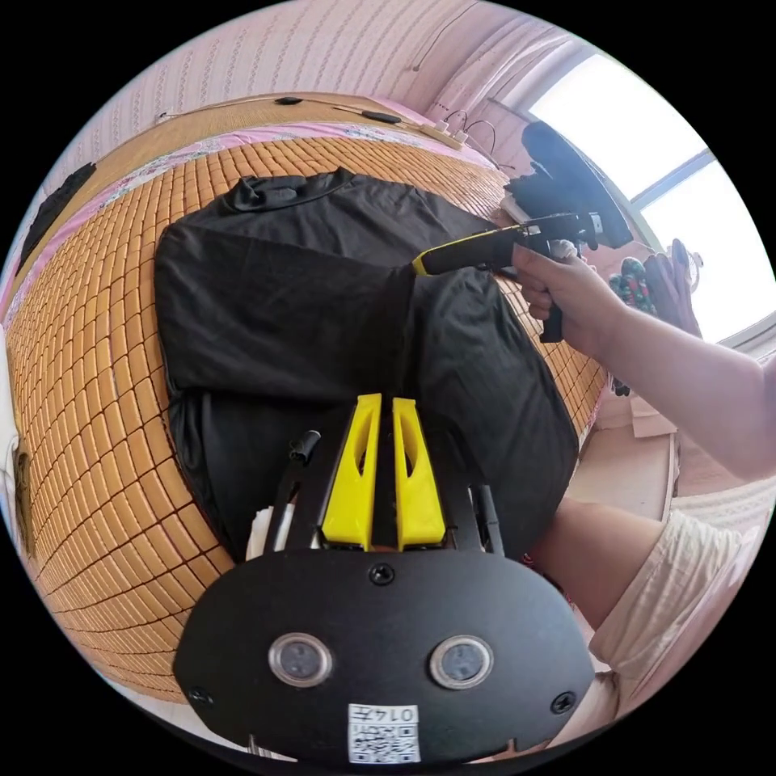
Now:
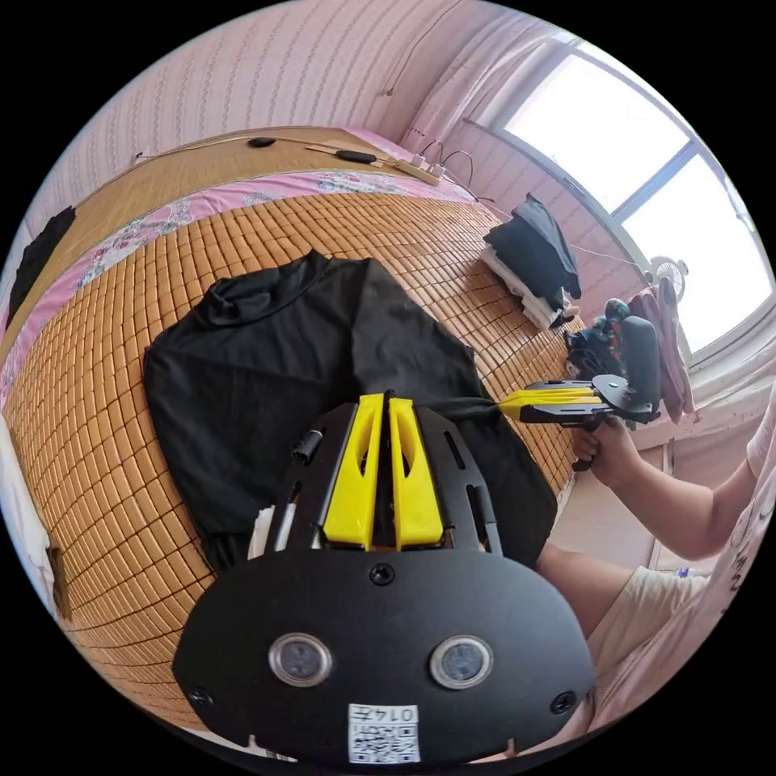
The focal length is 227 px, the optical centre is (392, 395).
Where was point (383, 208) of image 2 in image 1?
[407, 154]
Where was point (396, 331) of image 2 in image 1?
[418, 235]
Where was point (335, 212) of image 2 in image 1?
[361, 150]
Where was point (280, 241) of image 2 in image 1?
[308, 162]
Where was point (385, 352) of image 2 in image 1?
[407, 247]
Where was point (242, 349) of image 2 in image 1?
[263, 227]
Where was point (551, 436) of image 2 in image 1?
[572, 372]
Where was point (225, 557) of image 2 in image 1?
[193, 427]
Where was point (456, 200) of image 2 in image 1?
[477, 164]
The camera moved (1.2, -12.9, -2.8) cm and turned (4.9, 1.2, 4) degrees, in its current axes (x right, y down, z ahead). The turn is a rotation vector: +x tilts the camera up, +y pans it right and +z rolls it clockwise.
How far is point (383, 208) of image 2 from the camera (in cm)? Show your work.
Same point in image 1: (407, 154)
Lens distortion: too large to triangulate
Estimated depth ≈ 51.2 cm
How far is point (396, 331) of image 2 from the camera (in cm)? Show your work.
Same point in image 1: (418, 235)
Lens distortion: too large to triangulate
Estimated depth ≈ 36.5 cm
